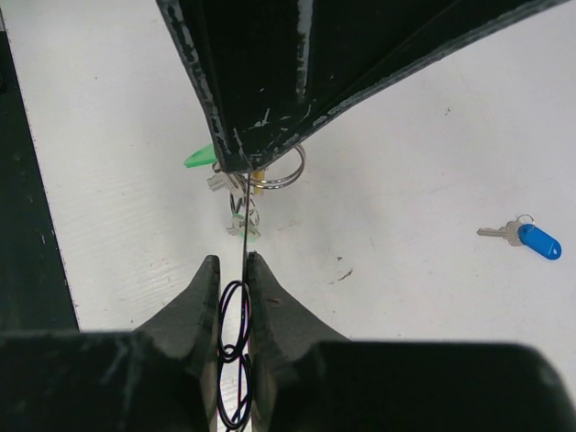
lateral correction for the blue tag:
289 mm right
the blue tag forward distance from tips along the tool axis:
146 mm
